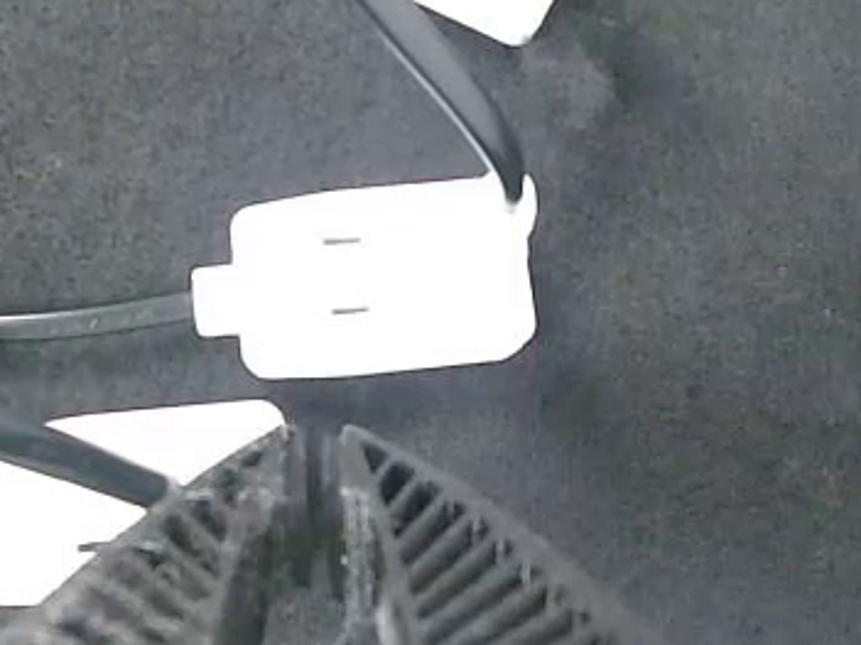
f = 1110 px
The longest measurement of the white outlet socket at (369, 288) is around 5.6 centimeters.
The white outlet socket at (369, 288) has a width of 3.0 centimeters.
